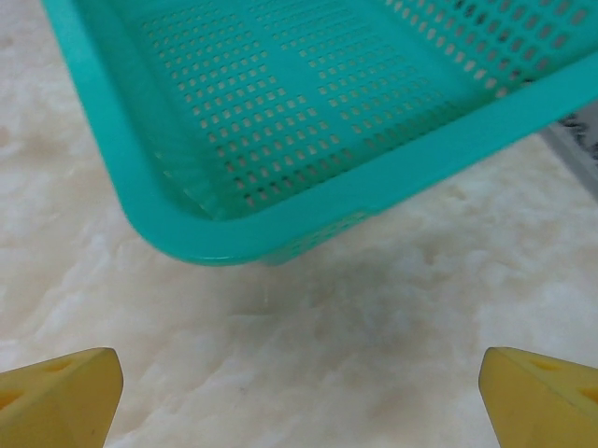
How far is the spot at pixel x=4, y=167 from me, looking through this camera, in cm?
Estimated at 25.0 centimetres.
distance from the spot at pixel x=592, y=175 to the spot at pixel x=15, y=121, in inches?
My estimate is 16.0 inches.
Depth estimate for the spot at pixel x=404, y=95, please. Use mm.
The spot at pixel x=404, y=95 sits about 270 millimetres away.
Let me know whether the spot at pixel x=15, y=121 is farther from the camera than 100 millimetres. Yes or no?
yes
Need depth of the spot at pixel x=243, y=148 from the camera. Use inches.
About 9.8 inches.
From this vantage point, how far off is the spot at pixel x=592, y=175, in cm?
The depth is 23.6 centimetres.
